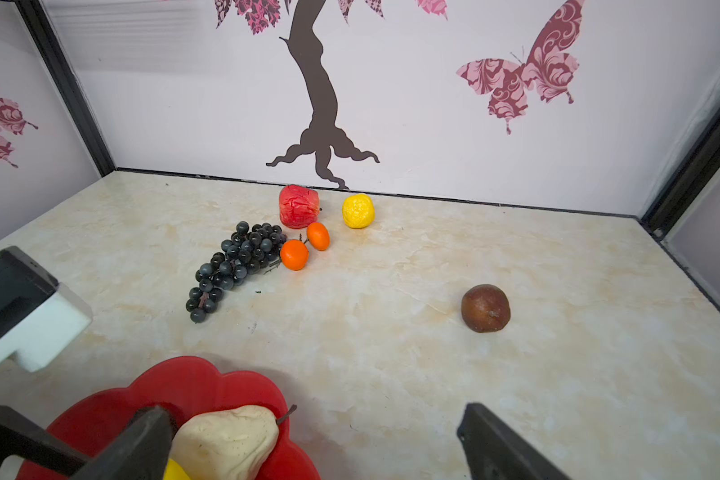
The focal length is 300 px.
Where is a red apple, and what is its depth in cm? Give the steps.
Pixel: (298, 200)
Edge pixels: (279, 206), (319, 206)
Size in the image = 319 − 279 = 40 px
Real size ≈ 6.7 cm
Depth = focal length × real size / size in the image = 300 × 6.7 / 40 = 50.2 cm
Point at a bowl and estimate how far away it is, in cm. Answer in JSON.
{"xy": [184, 385], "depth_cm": 29.5}
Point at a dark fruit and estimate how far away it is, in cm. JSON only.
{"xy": [484, 301], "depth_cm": 34.1}
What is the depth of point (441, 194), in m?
0.62
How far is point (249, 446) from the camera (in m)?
0.23
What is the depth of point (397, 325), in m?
0.38
